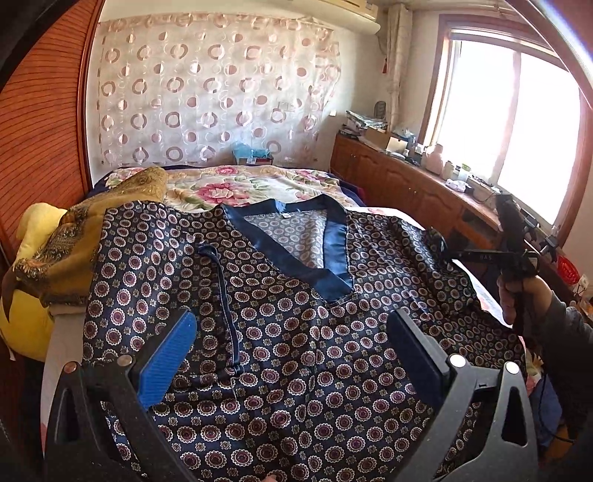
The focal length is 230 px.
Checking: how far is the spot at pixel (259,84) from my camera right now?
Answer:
1.5 metres.
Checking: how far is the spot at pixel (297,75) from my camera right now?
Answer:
1.6 metres.
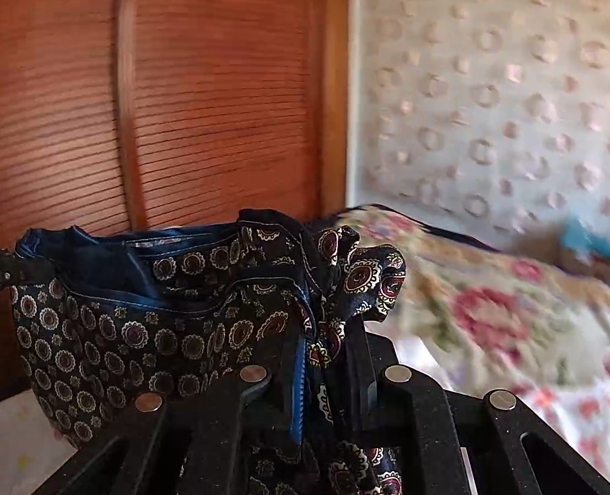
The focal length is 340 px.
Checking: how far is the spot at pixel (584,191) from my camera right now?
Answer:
1.3 metres.
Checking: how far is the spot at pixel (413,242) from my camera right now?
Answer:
1.2 metres.
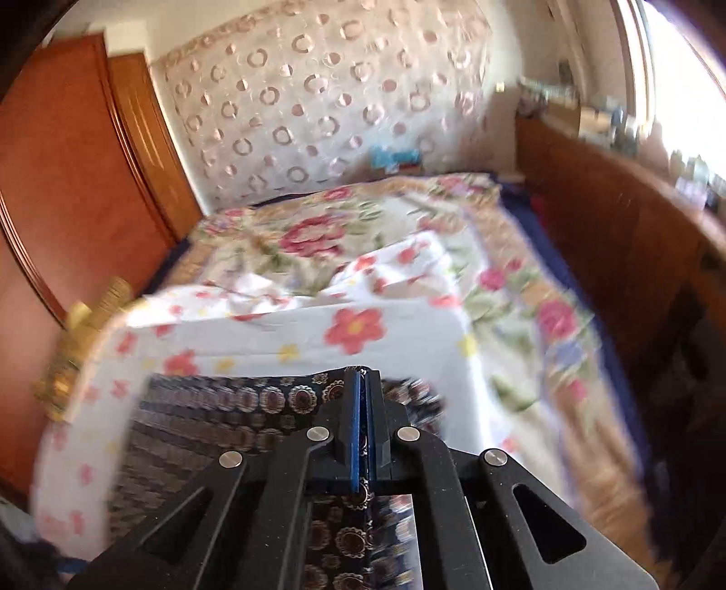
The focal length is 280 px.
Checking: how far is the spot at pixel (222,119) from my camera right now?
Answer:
1.4 metres.
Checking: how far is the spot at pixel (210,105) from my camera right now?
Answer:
1.3 metres.
